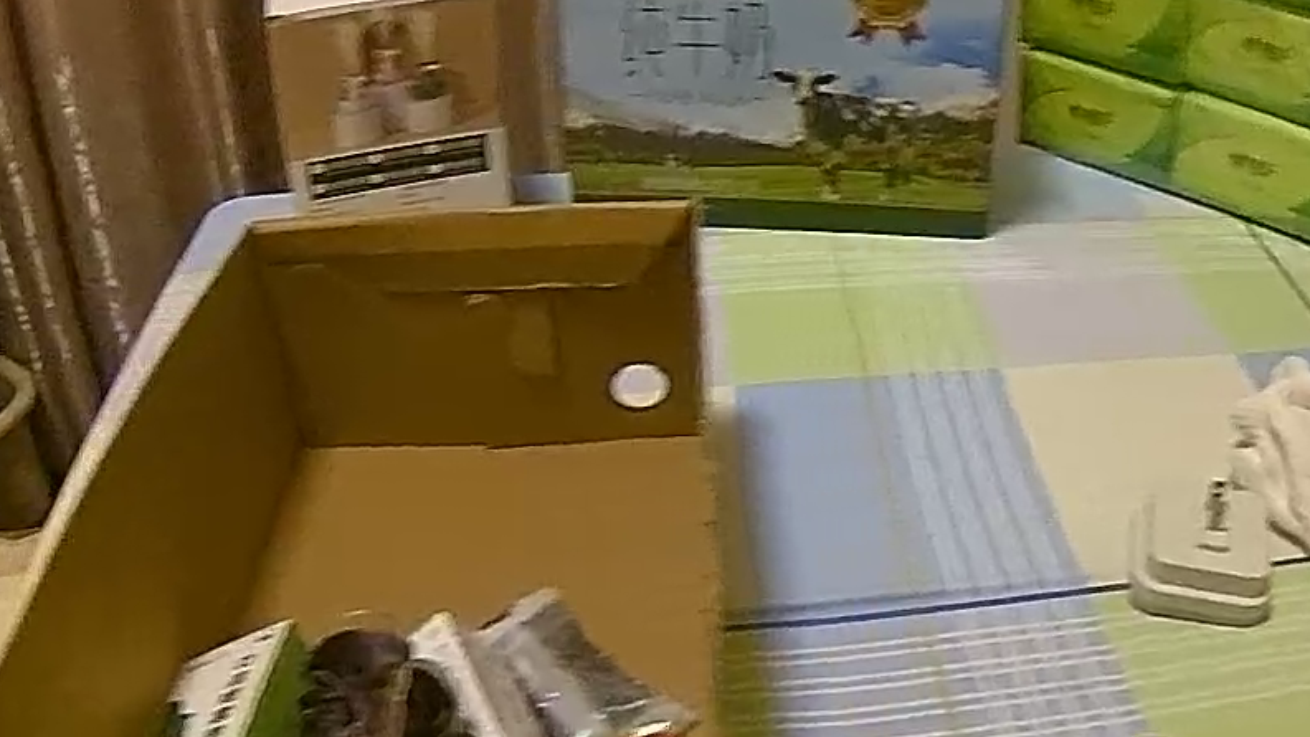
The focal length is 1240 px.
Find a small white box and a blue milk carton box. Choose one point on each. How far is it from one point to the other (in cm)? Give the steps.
Small white box: at (389, 80), depth ≈ 65.5 cm
Blue milk carton box: at (785, 63), depth ≈ 73.0 cm
Gap across the image ≈ 22.7 cm
Depth gap = 73.0 − 65.5 = 7.5 cm
Total distance = √(gap across the image² + depth gap²) = √(22.7² + 7.5²) = 23.9 cm
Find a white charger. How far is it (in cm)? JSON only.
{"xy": [1201, 554], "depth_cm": 51.5}
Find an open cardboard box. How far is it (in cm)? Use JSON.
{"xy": [182, 402], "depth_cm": 44.7}
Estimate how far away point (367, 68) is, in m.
0.647
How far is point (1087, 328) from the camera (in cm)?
71.5
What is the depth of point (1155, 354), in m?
0.694
